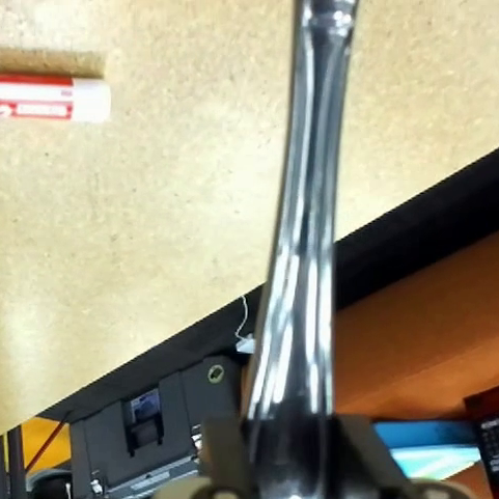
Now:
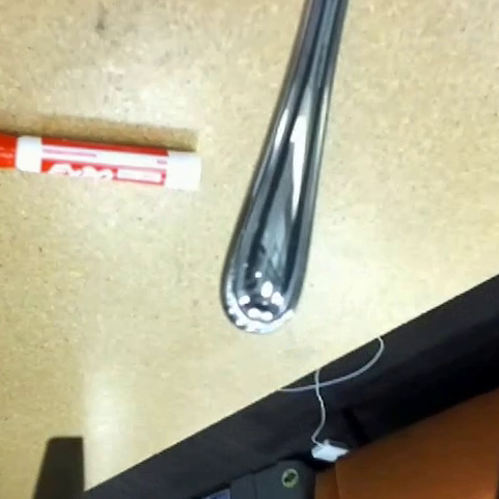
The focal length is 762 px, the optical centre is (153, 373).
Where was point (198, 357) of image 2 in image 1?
[121, 291]
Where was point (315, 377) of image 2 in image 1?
hidden
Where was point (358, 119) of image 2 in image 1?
[283, 34]
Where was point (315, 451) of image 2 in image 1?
[239, 346]
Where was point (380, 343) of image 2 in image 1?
hidden
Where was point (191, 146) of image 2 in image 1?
[98, 72]
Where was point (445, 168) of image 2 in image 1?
[376, 83]
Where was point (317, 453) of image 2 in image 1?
[241, 347]
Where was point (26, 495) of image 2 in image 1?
out of view
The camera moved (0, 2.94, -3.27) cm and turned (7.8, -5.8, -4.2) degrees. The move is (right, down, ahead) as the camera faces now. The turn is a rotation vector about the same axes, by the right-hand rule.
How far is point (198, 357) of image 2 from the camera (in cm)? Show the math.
Match in image 1: (121, 291)
Lens distortion: small
Without the rotation = (121, 291) rotated by (-7.8, 5.8, 4.2) degrees = (200, 396)
Parallax in y = 396 - 357 = 39 px
Pixels from centre = 396 - 373 = 23 px
Depth = (focal length * move down - pixels from centre * move ahead) / parallax = (762 * 2.94 - 23 * (-3.27)) / 39 = (2240.28 - (-75.21)) / 39 = 2315.49 / 39 = 59.4 cm
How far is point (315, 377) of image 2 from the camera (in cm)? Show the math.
Match in image 1: hidden, so can't triangulate
Depth ~ 237.7 cm
